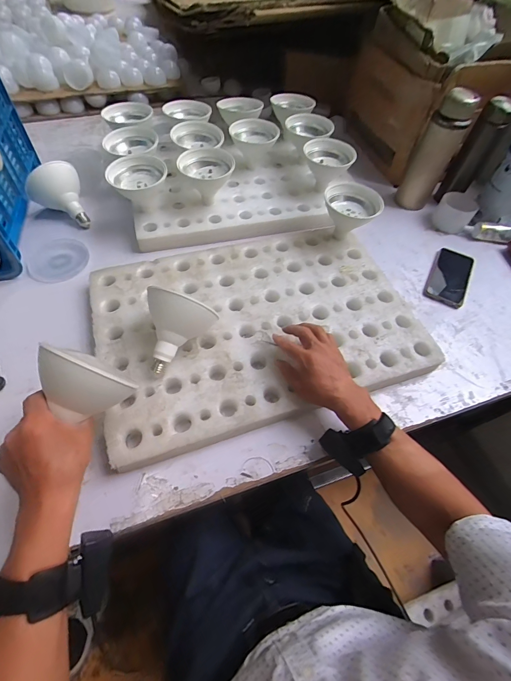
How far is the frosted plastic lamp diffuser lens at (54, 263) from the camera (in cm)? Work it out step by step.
Opposite edges: (26, 268), (89, 253)
True span: about 13.4 cm
Span in the image = sqrt((89 - 26)^2 + (268 - 253)^2) = 65 px
Focal length: about 320 px
Depth = focal length * true span / span in the image = 320 * 13.4 / 65 = 66.0 cm
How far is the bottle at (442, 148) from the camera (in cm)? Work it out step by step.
Opposite edges: (467, 89), (406, 209)
True span: about 32.3 cm
Span in the image = sqrt((467 - 406)^2 + (209 - 89)^2) = 135 px
Depth = focal length * true span / span in the image = 320 * 32.3 / 135 = 76.6 cm
